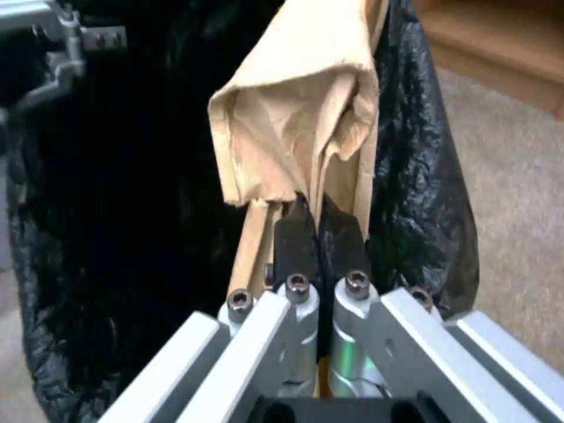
The distance from the camera to the paper at 294,117 is 13.1 centimeters.
In the real scene, the paper at 294,117 and point 100,29 are separated by 15.5 centimeters, point to point.
The camera sees point 118,20 at a depth of 20.0 centimeters.
Of point 100,29 and point 536,314, nearest the camera position is point 100,29.
Looking through the camera, point 278,91 is about 13.1 centimeters away.
In this image, the depth of point 498,39 is roughly 67.4 centimeters.
The straight-line distance between point 535,164 and point 536,314 is 26.0 centimeters.
